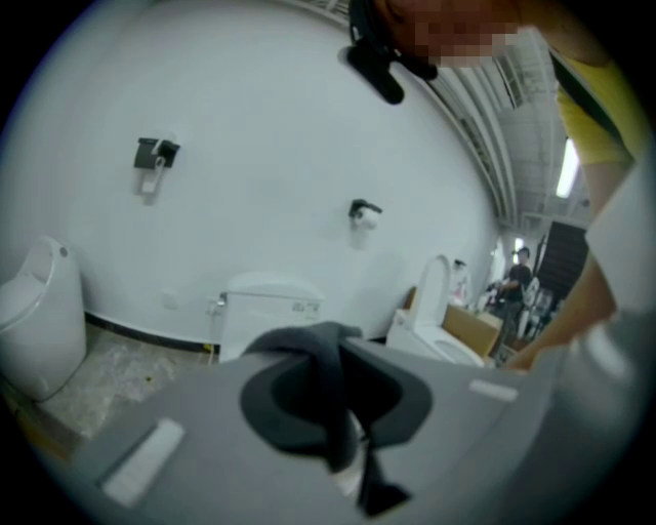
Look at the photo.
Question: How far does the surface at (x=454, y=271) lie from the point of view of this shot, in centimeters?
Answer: Roughly 174.5 centimeters.

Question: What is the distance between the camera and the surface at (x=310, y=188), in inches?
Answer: Roughly 29.3 inches.

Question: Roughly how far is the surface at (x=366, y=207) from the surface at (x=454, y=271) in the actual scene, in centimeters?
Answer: Roughly 180.8 centimeters.

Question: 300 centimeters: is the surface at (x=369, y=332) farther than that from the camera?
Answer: Nope.

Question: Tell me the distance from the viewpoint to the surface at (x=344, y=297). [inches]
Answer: Roughly 40.4 inches.

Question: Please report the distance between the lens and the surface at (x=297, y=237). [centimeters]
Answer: Roughly 78.8 centimeters.

